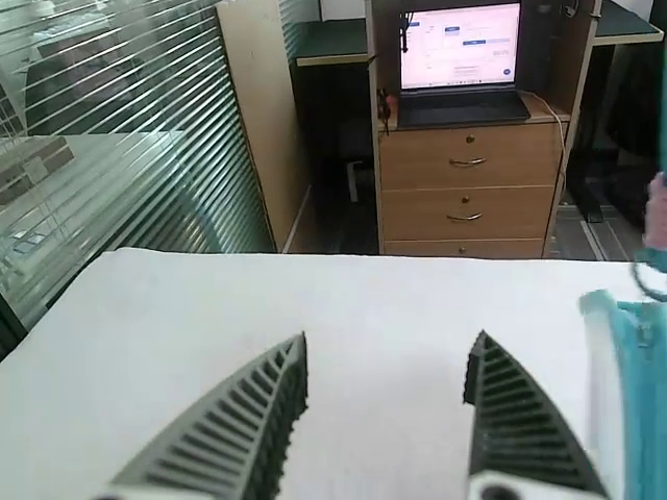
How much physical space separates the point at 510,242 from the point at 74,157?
46.63 inches

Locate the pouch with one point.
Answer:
[625,355]

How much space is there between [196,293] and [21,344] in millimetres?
204

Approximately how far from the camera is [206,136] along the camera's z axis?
3.449 ft

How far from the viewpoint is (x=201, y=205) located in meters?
1.022

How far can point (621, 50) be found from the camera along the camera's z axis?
1.674m

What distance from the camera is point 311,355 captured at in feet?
1.619

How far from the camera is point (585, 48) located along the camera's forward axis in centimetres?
114.2

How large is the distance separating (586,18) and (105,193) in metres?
1.128

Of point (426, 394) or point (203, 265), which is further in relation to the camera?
point (203, 265)

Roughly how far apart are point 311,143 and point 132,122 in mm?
971

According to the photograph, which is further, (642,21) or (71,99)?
(642,21)

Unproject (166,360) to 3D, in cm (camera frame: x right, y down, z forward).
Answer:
(-18.0, 11.8, 50.6)

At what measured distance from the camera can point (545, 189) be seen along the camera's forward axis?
133.0 cm

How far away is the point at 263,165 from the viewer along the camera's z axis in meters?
1.307

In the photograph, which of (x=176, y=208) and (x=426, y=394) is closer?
(x=426, y=394)

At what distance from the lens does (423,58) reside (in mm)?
1355

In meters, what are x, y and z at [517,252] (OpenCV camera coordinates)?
(0.566, 0.006, 1.456)
